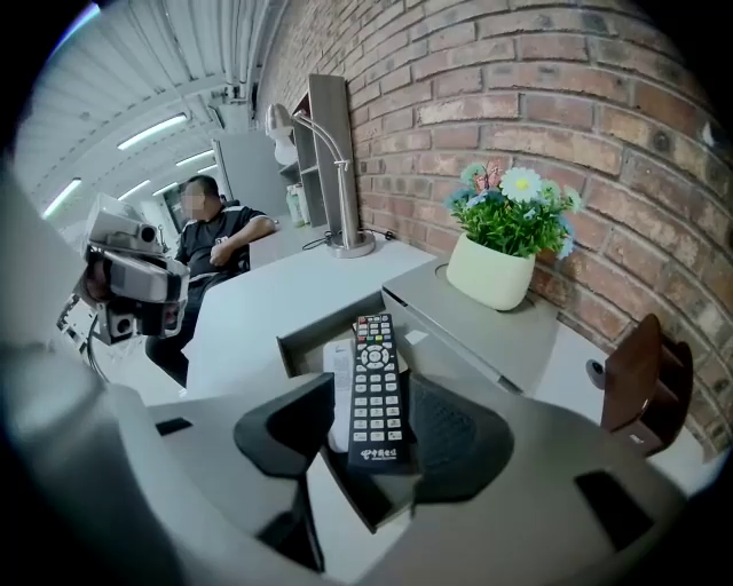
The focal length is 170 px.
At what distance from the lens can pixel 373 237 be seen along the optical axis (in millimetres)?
514

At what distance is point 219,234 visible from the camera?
76.8 centimetres

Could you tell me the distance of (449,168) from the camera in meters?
0.309

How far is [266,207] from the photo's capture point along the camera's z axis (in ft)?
4.480

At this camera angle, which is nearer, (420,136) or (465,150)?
(465,150)

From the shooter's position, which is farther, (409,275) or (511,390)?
(409,275)

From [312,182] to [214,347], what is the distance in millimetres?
764

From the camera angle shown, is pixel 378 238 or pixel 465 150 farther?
pixel 378 238

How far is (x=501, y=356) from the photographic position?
0.160 metres

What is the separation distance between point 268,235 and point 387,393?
3.189ft

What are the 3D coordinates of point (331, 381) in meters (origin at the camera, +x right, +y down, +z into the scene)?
(-0.023, 0.050, 0.091)

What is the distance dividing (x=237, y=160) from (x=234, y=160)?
3.0 centimetres

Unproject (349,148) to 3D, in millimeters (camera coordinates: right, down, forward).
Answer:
(-77, -519, 515)

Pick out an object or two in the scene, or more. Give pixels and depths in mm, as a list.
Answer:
- seated person (217, 230): 765 mm
- black remote (379, 389): 156 mm
- white remote (339, 373): 188 mm

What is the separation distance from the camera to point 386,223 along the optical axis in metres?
0.568

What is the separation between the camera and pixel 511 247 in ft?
0.568

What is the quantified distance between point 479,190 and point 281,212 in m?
1.745

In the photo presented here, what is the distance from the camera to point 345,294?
0.346m
